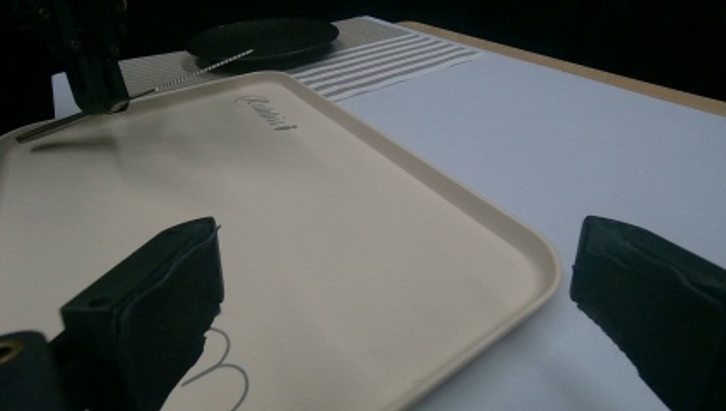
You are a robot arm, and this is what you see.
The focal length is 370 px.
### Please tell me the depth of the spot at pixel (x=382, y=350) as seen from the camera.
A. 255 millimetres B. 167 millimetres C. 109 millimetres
B.

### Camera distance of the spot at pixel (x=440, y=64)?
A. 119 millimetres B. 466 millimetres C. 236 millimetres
B.

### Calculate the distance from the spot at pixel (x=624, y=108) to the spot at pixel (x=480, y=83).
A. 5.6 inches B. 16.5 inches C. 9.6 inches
A.

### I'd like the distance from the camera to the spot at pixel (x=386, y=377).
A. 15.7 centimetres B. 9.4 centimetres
A.

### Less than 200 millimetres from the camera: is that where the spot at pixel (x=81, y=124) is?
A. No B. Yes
A.

